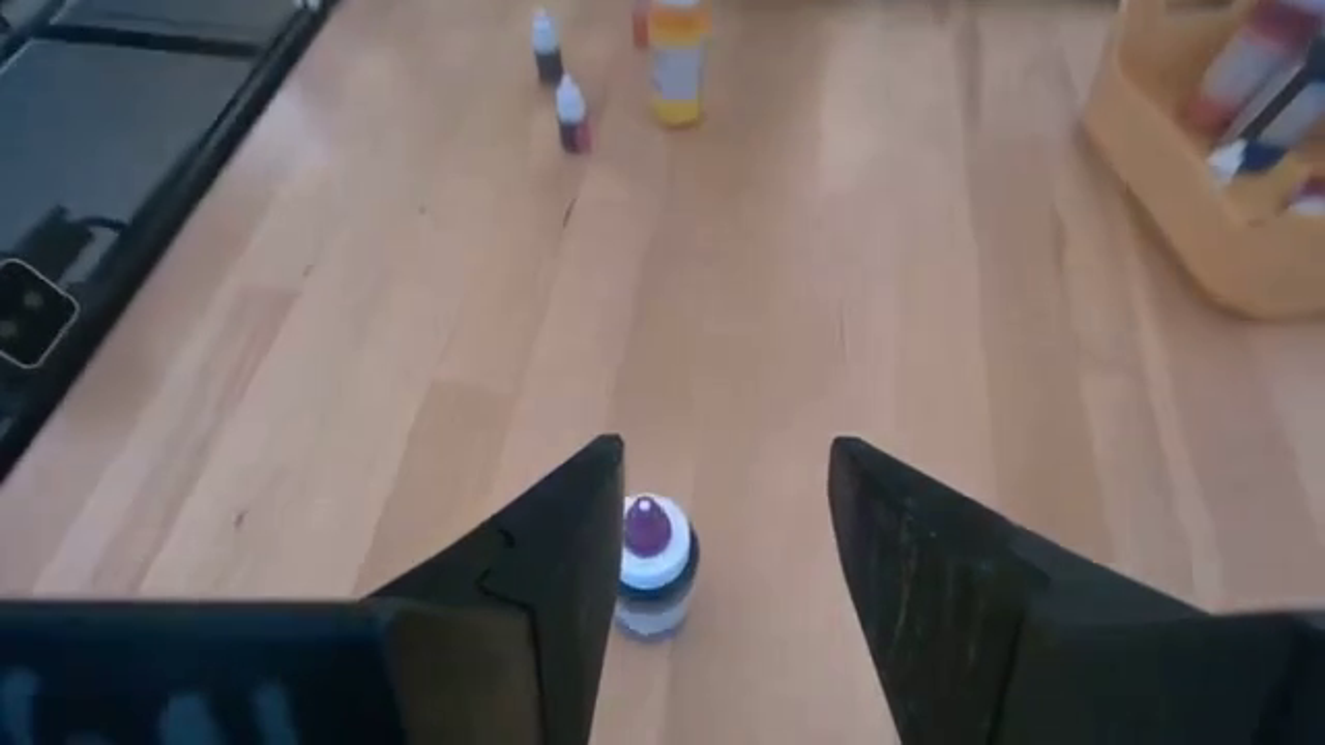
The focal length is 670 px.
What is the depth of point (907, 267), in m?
0.371
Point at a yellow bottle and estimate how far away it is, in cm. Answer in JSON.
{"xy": [688, 40], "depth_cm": 38.2}
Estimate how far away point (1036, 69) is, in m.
0.457
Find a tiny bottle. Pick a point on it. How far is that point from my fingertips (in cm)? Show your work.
Where the fingertips would meet: pixel (726, 483), depth ≈ 10.9 cm
Tiny bottle: pixel (572, 112), depth ≈ 39.8 cm
Forward = object depth − fingertip depth = 39.8 − 10.9 = 28.9 cm
Right of the fingertips ≈ -6.3 cm
Down from the fingertips ≈ -17.0 cm
Distance = √(forward² + right² + down²) = √(28.9² + (-6.3)² + (-17.0)²) = 34.1 cm
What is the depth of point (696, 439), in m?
0.320
